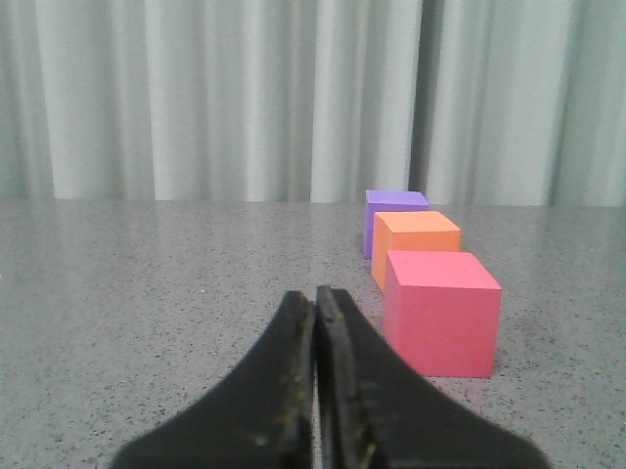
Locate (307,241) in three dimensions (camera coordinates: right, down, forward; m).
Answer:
(-0.007, 0.033, 0.540)

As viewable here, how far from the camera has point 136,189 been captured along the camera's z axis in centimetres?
73.0

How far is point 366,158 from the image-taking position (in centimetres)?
73.0

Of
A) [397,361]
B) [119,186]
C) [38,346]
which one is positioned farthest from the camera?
[119,186]

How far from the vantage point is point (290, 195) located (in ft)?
2.451

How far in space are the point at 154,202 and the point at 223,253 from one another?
9.77 inches

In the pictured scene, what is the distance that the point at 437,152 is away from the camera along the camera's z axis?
71.2 centimetres

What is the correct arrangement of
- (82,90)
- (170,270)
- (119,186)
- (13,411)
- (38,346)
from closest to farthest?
(13,411)
(38,346)
(170,270)
(82,90)
(119,186)

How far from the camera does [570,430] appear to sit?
0.255 meters

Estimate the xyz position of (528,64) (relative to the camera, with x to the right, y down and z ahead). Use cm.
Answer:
(30.4, -20.9, 68.4)

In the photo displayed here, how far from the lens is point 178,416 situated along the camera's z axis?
0.062 meters

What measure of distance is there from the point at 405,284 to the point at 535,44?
54.2 centimetres

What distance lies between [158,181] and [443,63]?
0.440m

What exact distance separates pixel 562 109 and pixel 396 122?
242 mm

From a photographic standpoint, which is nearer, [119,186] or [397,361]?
[397,361]

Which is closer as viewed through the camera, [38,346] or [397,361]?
[397,361]

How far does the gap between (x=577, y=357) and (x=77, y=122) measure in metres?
0.660

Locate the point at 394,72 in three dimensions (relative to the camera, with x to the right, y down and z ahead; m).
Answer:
(0.114, -0.198, 0.680)

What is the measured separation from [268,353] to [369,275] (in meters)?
0.375

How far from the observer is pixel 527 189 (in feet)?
2.384

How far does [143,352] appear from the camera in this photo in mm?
318

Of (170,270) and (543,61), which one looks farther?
(543,61)

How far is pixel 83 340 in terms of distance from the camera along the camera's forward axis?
0.330 meters
